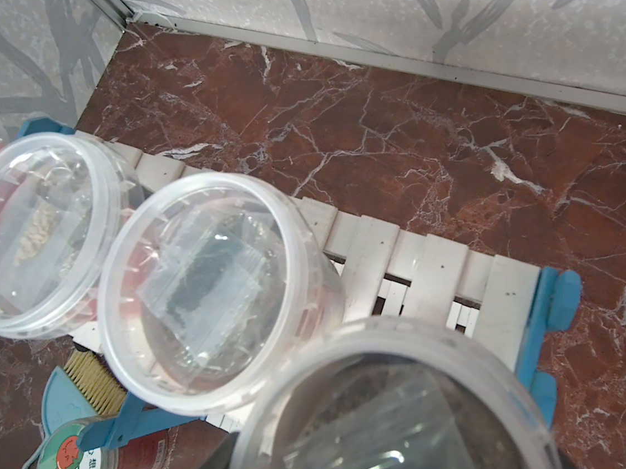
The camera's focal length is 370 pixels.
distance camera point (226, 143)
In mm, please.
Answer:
582 millimetres
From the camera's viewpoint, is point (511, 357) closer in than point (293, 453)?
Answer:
no
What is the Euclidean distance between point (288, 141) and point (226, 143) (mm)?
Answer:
98 millimetres
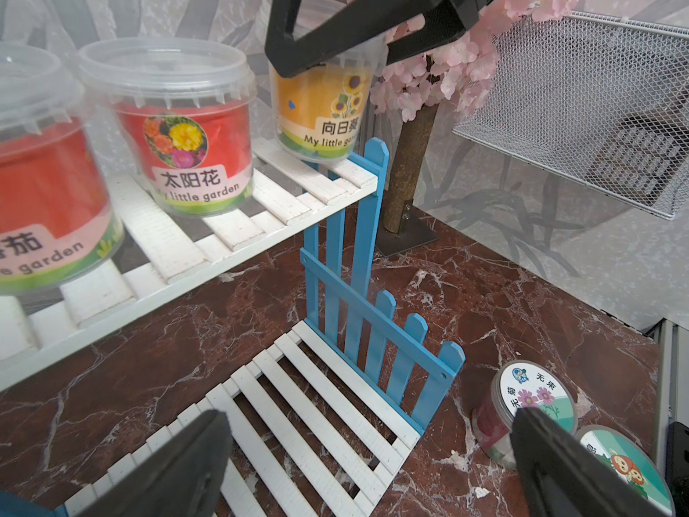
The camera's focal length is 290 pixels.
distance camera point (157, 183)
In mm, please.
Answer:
156 millimetres
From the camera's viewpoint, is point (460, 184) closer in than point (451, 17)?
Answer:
no
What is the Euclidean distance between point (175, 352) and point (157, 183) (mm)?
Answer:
330 millimetres
